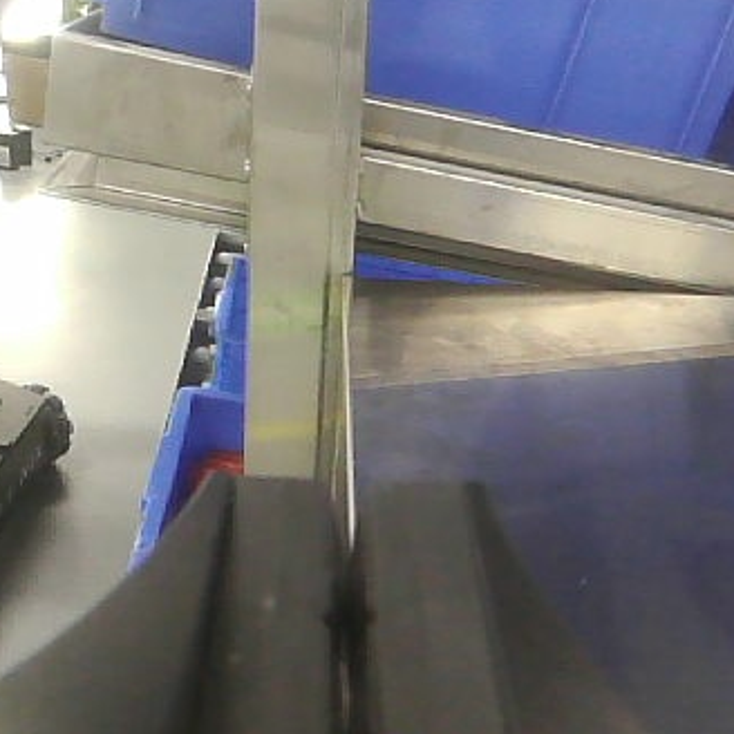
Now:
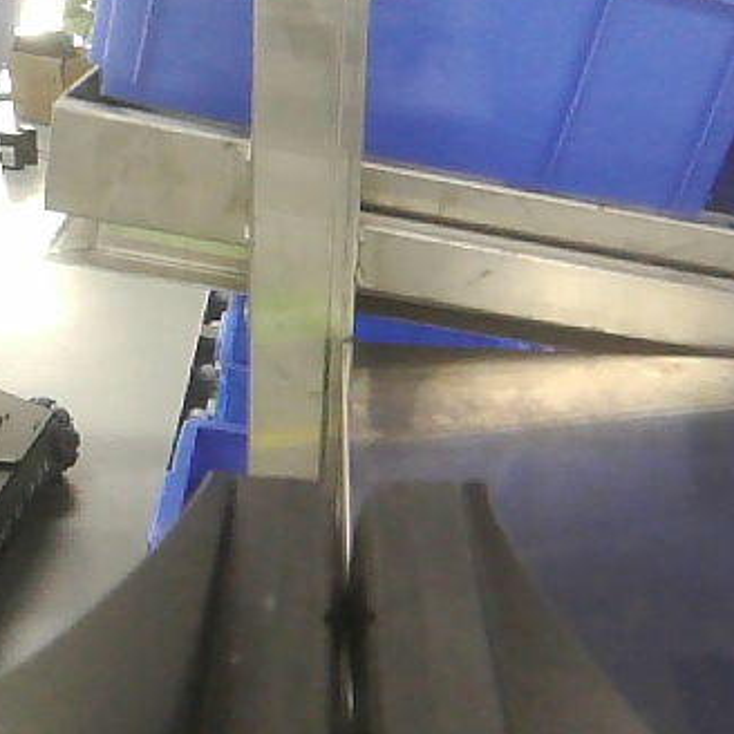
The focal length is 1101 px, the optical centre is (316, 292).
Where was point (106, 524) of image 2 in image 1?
[99, 509]
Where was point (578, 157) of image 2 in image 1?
[579, 103]
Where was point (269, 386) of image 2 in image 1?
[269, 319]
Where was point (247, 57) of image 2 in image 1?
out of view
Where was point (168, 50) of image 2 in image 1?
out of view
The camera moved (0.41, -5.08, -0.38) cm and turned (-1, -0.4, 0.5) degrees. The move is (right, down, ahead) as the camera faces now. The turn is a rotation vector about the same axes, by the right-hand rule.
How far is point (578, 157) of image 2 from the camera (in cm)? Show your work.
Same point in image 1: (579, 103)
Lens distortion: small
With the camera's turn undone = (579, 103) rotated by (1, 0.4, -0.5) degrees = (586, 80)
Shift in y = 80 − 157 = -77 px
Pixels from centre = 80 − 292 = -212 px
Depth = (focal length × move down − pixels from centre × move ahead) ÷ shift = (1101 × (-5.08) − (-212) × (-0.38)) ÷ (-77) = (-5593.08 − 80.56) ÷ (-77) = -5673.64 ÷ (-77) = 73.7 cm
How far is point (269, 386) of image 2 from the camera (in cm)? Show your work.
Same point in image 1: (269, 319)
Lens distortion: small
With the camera's turn undone = (269, 319) rotated by (1, 0.4, -0.5) degrees = (277, 300)
Shift in y = 300 − 386 = -86 px
Pixels from centre = 300 − 292 = 8 px
Depth = (focal length × move down − pixels from centre × move ahead) ÷ shift = (1101 × (-5.08) − 8 × (-0.38)) ÷ (-86) = (-5593.08 − (-3.04)) ÷ (-86) = -5590.04 ÷ (-86) = 65.0 cm
